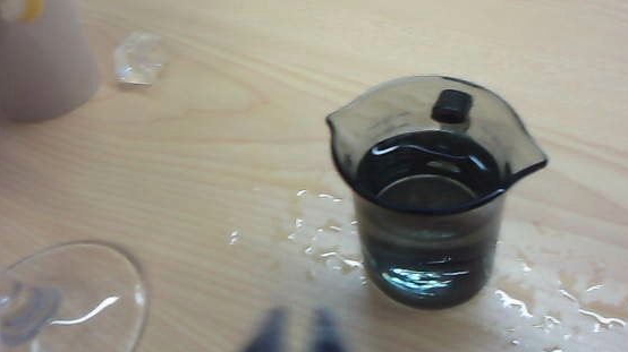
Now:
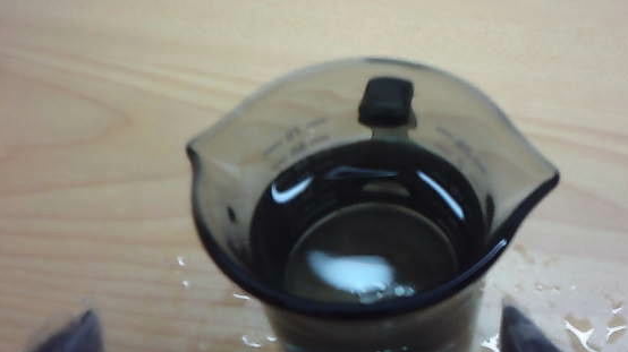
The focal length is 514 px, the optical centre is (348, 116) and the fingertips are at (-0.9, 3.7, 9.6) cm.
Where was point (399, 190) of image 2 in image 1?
[452, 167]
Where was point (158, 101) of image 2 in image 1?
[287, 89]
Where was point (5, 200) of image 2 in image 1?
[183, 145]
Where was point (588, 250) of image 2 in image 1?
[587, 232]
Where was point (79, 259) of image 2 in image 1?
[233, 188]
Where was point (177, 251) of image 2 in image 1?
[297, 192]
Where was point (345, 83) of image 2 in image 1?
[424, 91]
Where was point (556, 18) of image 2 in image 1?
[604, 57]
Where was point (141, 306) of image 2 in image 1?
[271, 222]
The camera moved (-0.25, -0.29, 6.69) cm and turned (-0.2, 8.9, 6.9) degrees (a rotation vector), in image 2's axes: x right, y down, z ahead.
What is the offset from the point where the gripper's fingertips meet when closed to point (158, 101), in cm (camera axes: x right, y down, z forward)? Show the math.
In image 1: (287, 89)
Lens distortion: small
With the camera's turn undone = (287, 89) rotated by (0.2, -8.9, -6.9) degrees = (201, 99)
Parallax in x = 201 − 158 = 43 px
Pixels from centre = 201 − 348 = -147 px
Depth = (focal length × move right − pixels from centre × move ahead) / parallax = (514 × (-0.25) − (-147) × 6.69) / 43 = (-128.5 − (-983.43)) / 43 = 854.93 / 43 = 19.9 cm
Right of the camera = (x − centre x) × depth / focal length = (158 − 348) × 19.9 / 514 = -7.4 cm
Down from the camera = (y − centre y) × depth / focal length = (101 − 116) × 19.9 / 514 = -0.6 cm
Offset = (right, down, depth) − fingertips = (-7.4, -0.6, 19.9) − (-0.9, 3.7, 9.6) = (-6.5, -4.3, 10.3) cm
Would closing now pinch that exact spot? no
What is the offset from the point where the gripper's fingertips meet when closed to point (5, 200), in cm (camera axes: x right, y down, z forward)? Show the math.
In image 1: (183, 145)
Lens distortion: small
With the camera's turn undone = (183, 145) rotated by (0.2, -8.9, -6.9) degrees = (95, 171)
Parallax in x = 95 − 5 = 90 px
Pixels from centre = 95 − 348 = -253 px
Depth = (focal length × move right − pixels from centre × move ahead) / parallax = (514 × (-0.25) − (-253) × 6.69) / 90 = (-128.5 − (-1692.57)) / 90 = 1564.07 / 90 = 17.4 cm
Right of the camera = (x − centre x) × depth / focal length = (5 − 348) × 17.4 / 514 = -11.6 cm
Down from the camera = (y − centre y) × depth / focal length = (200 − 116) × 17.4 / 514 = 2.8 cm
Offset = (right, down, depth) − fingertips = (-11.6, 2.8, 17.4) − (-0.9, 3.7, 9.6) = (-10.7, -0.9, 7.8) cm
Would closing now pinch that exact spot? no
